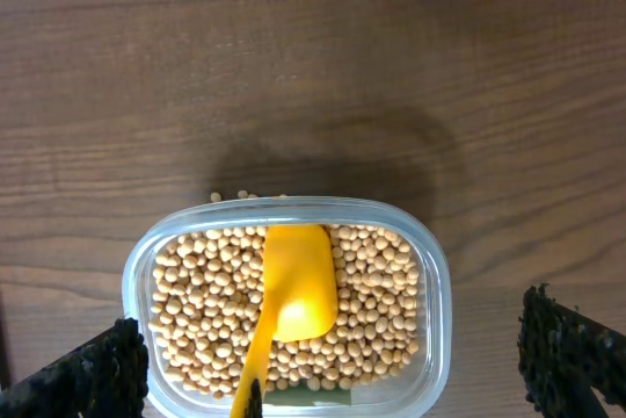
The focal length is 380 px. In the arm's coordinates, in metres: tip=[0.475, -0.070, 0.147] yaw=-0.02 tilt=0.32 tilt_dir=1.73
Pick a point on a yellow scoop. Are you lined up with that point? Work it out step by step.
Yellow scoop: pixel (300, 290)
Spot straight below the gripper: (330, 251)
Offset right in the image ~ -0.014 m
Offset up in the image ~ -0.015 m
Image right, in the arm's axes = (cos(yaw), sin(yaw)) = (cos(-0.02), sin(-0.02)) = (1.000, -0.020)
Image up, in the arm's axes = (-sin(yaw), cos(yaw)) = (0.020, 1.000)
Move = offset right * image right + offset up * image up = -0.014 * (1.000, -0.020) + (-0.015) * (0.020, 1.000) = (-0.014, -0.015) m
Target = tip + move = (0.475, -0.070) + (-0.014, -0.015) = (0.461, -0.085) m
Length of the move = sqrt((-0.014)**2 + (-0.015)**2) = 0.021 m
Lined up (within 0.02 m)? 0.021 >= 0.02, so no
